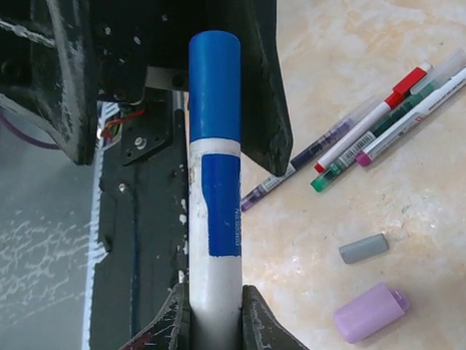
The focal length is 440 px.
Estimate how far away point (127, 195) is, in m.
0.463
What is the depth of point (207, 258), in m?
0.115
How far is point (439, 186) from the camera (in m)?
0.288
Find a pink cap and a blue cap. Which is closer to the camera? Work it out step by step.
Pink cap: at (373, 311), depth ≈ 26.2 cm
Blue cap: at (213, 45), depth ≈ 11.9 cm
Comparison: 11.9 < 26.2
Answer: blue cap
